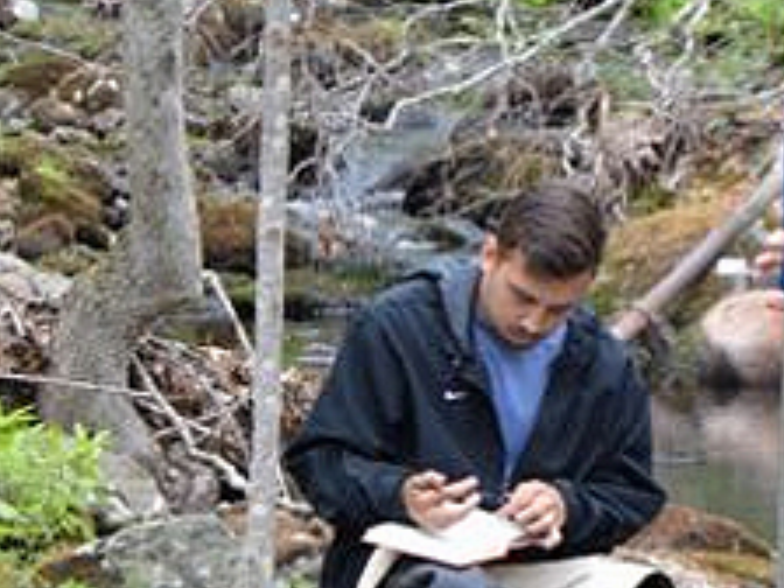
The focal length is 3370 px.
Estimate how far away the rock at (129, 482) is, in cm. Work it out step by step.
Opposite edges: (108, 445), (108, 530)
True span ≈ 22.5 cm
Span in pixels = 530 - 445 = 85 px
Depth = focal length × true span / span in pixels = 3370 × 22.5 / 85 = 892.1 cm
